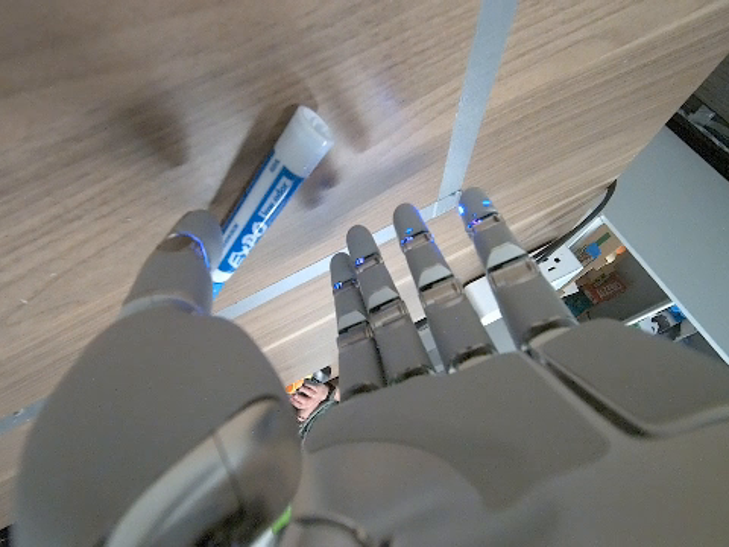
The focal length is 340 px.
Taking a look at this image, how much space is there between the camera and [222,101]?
0.386 feet

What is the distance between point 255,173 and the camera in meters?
0.150

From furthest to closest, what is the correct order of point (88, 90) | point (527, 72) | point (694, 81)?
point (694, 81)
point (527, 72)
point (88, 90)

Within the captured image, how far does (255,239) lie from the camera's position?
6.37 inches

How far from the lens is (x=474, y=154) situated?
22.7 cm

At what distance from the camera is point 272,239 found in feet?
0.635

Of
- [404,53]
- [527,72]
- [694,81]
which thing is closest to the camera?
[404,53]

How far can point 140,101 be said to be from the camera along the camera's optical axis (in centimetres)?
10.3

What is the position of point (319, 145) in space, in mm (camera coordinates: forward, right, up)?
(135, -19, 47)

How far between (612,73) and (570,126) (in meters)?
0.034

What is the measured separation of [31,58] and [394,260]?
249 millimetres

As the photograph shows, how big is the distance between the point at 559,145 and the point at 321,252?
19.2 cm

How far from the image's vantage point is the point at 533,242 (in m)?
0.455

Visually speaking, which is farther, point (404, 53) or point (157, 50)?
point (404, 53)

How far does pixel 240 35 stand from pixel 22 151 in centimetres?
7.8

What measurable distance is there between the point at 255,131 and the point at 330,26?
0.044 metres

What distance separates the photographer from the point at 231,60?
0.109m

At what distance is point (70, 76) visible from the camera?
0.089 m

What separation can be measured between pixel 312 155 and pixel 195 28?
0.181 feet

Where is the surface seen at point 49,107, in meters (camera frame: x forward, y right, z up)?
(0.092, -0.095, 0.046)

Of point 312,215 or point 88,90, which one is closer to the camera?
point 88,90

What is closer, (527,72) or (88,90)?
(88,90)

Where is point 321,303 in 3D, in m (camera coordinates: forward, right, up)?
(0.296, -0.040, -0.024)
